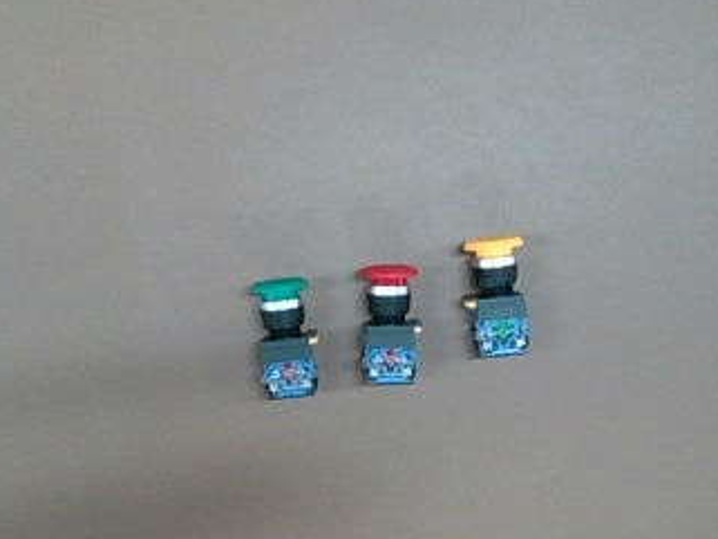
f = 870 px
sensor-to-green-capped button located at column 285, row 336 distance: 57.3cm
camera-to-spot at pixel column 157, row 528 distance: 59.4cm
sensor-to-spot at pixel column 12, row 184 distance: 58.3cm
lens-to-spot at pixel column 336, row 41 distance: 58.4cm
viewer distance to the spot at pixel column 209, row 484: 59.3cm
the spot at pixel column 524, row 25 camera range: 58.6cm
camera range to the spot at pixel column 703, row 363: 59.7cm
